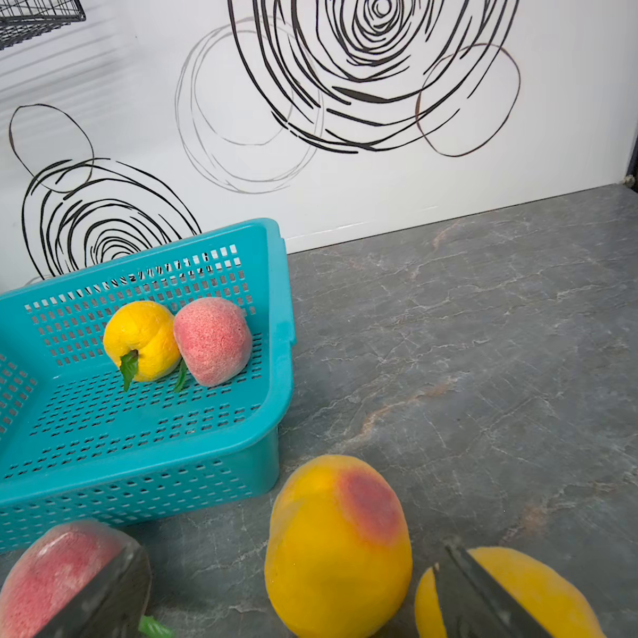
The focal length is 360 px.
Identify whether the teal basket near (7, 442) is left or right of the gripper in the image. -> left
What's the along-axis gap between the gripper tips and the teal basket? [cm] Number only. -> 20.8
